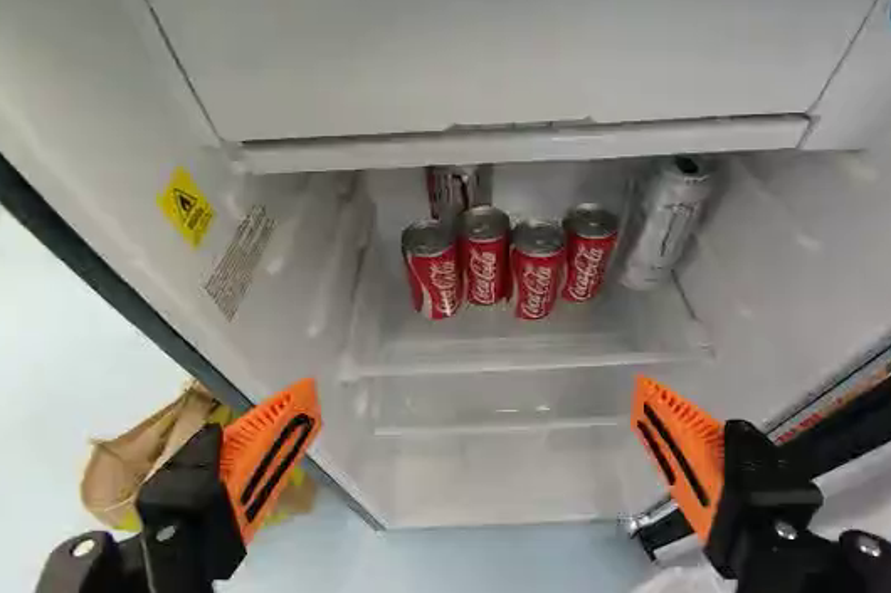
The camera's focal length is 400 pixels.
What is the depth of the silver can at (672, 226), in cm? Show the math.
Actual size ~ 5.2 cm
Edge pixels: (644, 214), (690, 234)
Apparent size = sqrt((690 - 644)**2 + (234 - 214)**2) = 50 px
Depth = focal length * actual size / apparent size = 400 * 5.2 / 50 = 41.6 cm
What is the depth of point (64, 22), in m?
0.138
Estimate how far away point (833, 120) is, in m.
0.227
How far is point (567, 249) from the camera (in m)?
0.419
